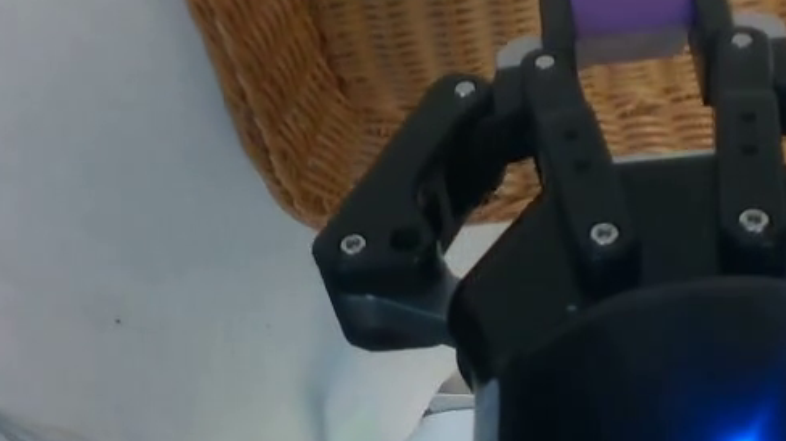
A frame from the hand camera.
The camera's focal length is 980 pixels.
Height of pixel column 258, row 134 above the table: 6 centimetres
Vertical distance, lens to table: 38 centimetres
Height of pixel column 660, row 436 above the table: 32 centimetres
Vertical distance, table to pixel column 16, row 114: 0 centimetres
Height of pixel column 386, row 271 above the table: 28 centimetres
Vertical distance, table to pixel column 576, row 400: 31 centimetres
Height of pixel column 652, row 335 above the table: 31 centimetres
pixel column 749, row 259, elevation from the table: 29 centimetres
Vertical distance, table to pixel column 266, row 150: 6 centimetres
